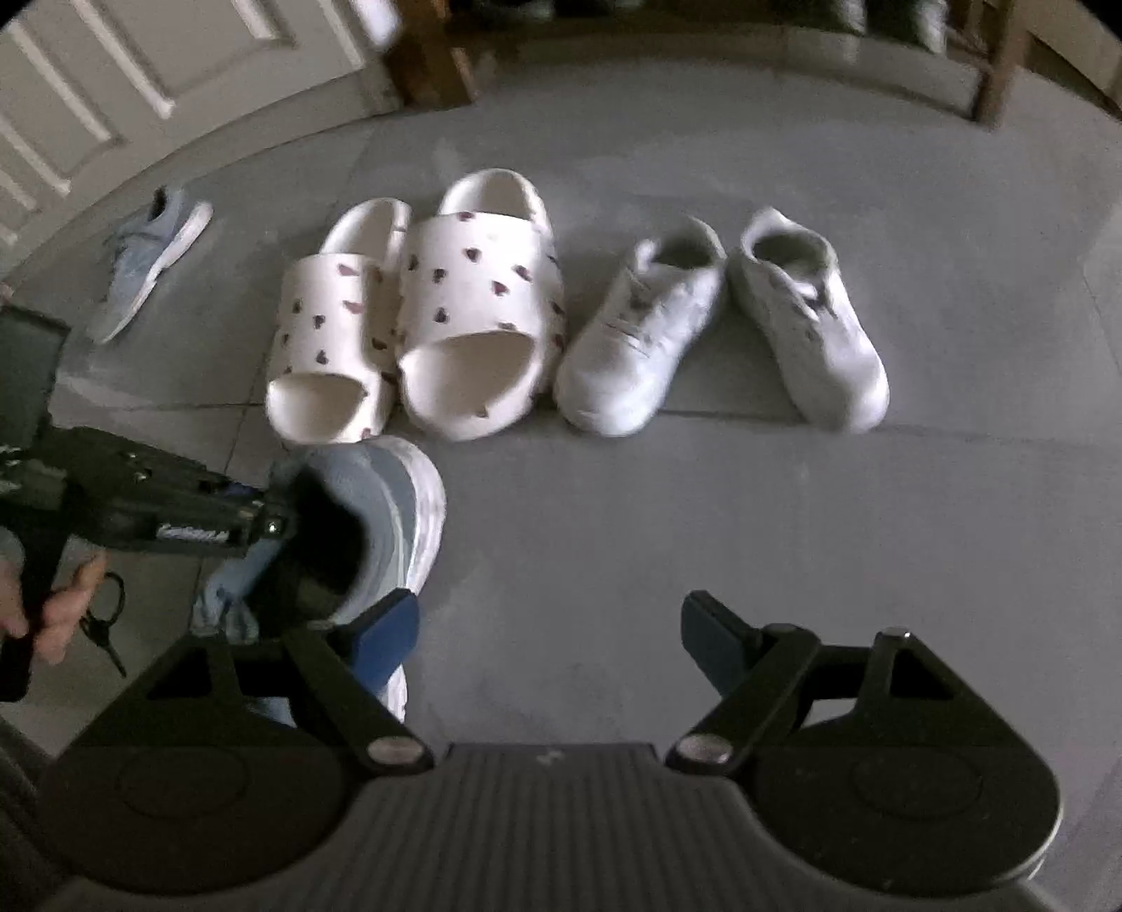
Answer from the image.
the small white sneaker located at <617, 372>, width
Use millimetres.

58

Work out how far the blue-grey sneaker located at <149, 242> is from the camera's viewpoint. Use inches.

18.9

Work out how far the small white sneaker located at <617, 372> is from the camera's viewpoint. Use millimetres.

299

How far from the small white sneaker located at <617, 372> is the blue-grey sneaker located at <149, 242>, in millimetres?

633

